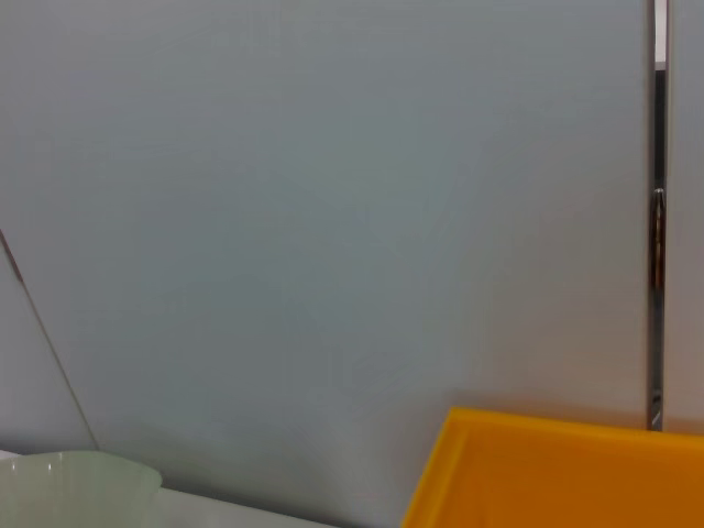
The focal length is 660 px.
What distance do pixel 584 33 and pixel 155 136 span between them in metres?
0.221

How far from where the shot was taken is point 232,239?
1.194 ft

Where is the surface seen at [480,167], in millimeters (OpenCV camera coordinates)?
(52, -42, 287)

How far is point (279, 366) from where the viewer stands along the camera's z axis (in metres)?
0.391

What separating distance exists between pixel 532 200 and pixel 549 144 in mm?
25

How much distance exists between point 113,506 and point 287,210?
238 millimetres

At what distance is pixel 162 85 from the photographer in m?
0.341

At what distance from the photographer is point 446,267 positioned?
0.315 meters

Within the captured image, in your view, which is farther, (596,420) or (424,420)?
(424,420)

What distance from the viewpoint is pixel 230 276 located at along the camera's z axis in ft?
1.237

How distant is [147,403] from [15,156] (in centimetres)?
18.2

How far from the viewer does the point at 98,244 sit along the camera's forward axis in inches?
16.35

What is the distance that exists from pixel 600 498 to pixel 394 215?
162mm

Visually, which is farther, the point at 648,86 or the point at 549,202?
the point at 549,202

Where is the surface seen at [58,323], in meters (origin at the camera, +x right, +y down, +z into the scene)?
(-0.210, 0.041, 0.470)

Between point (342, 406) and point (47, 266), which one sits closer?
point (342, 406)

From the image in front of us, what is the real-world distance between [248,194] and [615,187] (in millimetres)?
178

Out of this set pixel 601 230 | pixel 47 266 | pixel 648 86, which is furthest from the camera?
pixel 47 266

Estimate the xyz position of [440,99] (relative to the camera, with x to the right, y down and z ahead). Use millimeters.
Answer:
(34, -70, 282)

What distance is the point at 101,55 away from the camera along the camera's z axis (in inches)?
13.73

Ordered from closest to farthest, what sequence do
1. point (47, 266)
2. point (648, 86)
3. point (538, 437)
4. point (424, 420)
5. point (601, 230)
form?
point (648, 86) → point (601, 230) → point (538, 437) → point (424, 420) → point (47, 266)

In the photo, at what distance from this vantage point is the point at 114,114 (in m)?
0.362

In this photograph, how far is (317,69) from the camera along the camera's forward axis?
30.0 cm
